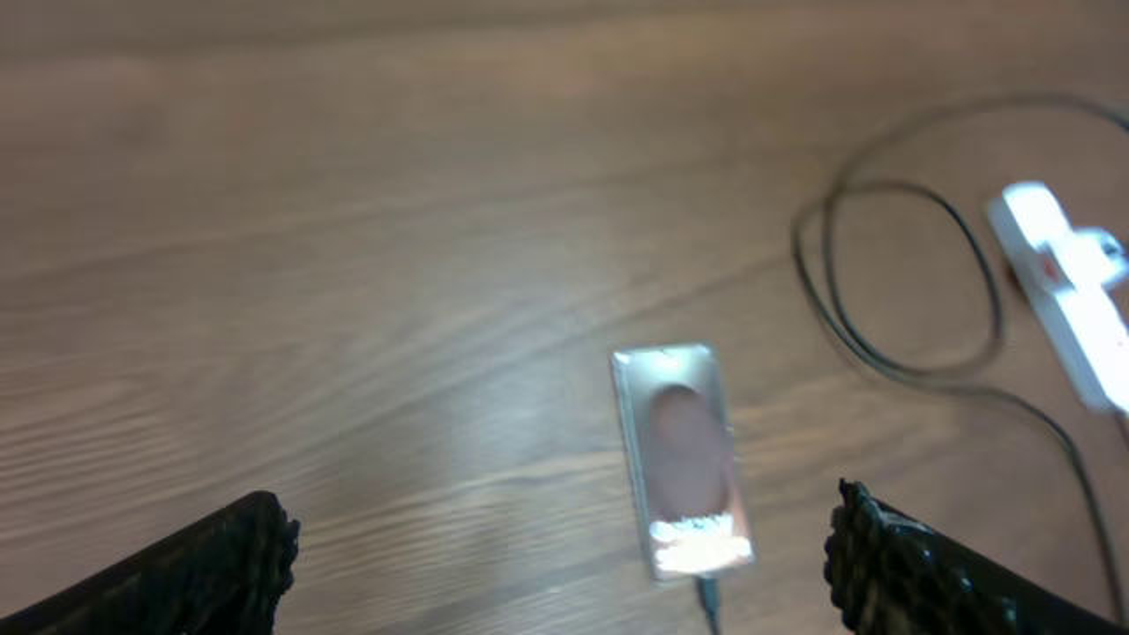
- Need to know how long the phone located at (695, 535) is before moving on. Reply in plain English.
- From one end to the other, the phone located at (695, 535) is roughly 16.4 cm.
